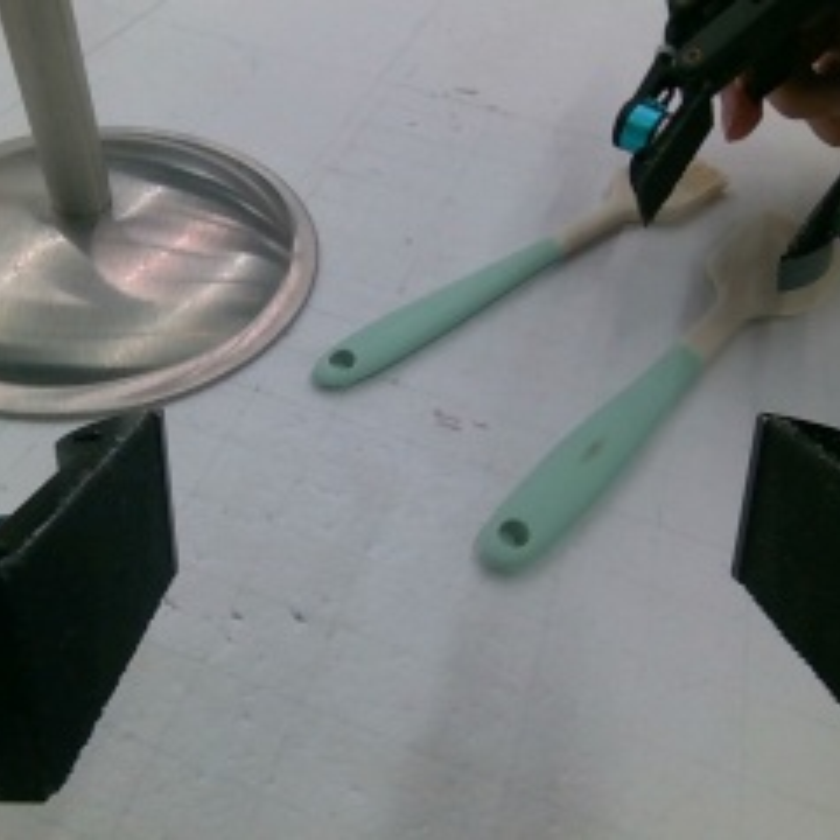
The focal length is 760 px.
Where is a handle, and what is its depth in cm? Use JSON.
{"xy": [579, 467], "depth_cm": 21.5}
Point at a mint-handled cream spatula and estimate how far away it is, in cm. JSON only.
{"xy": [393, 337], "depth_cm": 23.5}
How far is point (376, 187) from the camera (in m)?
0.297
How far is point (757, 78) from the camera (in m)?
0.264
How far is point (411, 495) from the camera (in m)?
0.204
